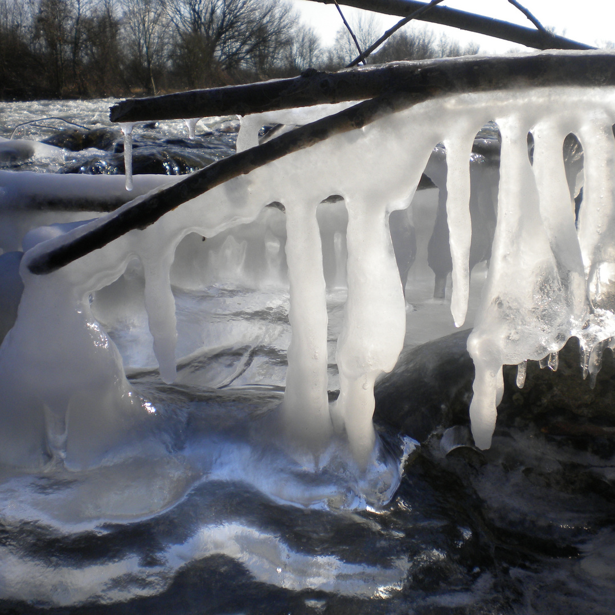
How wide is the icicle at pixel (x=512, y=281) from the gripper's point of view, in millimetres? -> approx. 92 mm
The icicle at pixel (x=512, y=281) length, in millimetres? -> approx. 421 mm
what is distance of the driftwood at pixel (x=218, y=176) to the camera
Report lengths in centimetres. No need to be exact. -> approx. 71 cm
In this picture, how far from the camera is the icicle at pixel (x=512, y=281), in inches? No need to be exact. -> approx. 30 in
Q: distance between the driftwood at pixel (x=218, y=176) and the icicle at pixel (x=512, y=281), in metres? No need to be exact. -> approx. 0.39 m
